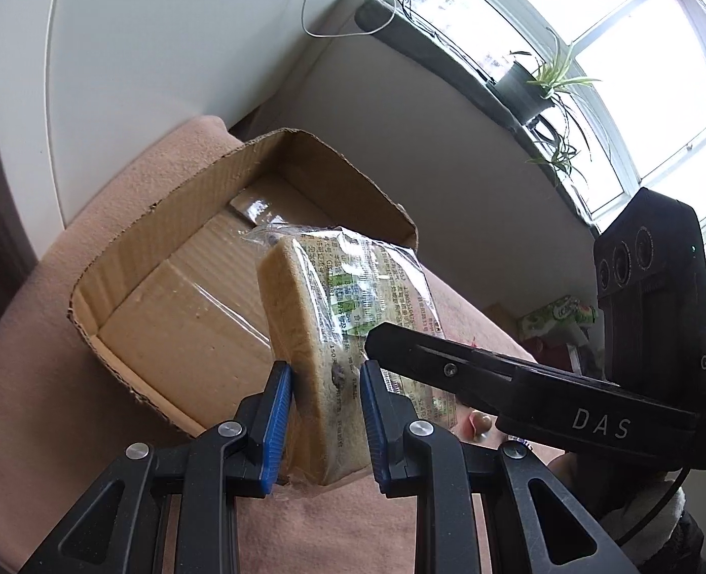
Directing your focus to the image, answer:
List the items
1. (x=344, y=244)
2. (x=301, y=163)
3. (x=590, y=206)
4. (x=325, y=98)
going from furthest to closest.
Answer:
(x=590, y=206)
(x=325, y=98)
(x=301, y=163)
(x=344, y=244)

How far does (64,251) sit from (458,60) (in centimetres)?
75.4

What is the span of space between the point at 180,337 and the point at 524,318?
117.0 cm

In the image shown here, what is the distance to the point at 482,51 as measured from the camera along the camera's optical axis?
0.981 meters

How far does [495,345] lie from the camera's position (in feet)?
1.413

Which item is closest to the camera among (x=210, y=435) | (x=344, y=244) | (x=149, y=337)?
(x=210, y=435)

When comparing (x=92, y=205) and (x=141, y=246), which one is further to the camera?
(x=92, y=205)

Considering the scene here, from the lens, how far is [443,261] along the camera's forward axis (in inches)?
37.52

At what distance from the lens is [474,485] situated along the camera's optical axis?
0.065m

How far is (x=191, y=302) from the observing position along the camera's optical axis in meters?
0.200

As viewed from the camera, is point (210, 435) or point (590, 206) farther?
point (590, 206)

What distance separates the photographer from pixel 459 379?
3.93 inches

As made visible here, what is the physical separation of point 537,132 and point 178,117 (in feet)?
4.210

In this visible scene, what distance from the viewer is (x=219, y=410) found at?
18.1 cm

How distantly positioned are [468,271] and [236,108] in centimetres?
80.8

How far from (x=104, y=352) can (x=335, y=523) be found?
0.203 meters

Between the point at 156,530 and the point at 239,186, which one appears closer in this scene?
the point at 156,530

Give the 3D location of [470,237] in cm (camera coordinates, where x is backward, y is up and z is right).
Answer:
(-85.3, 14.4, 34.2)

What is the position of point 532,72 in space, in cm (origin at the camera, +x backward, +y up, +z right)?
(-53.6, 52.3, 45.5)

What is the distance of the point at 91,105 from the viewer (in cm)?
12.1

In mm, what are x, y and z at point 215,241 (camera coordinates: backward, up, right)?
(-233, 37, -111)

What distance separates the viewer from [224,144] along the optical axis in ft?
0.942

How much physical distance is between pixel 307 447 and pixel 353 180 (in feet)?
0.822
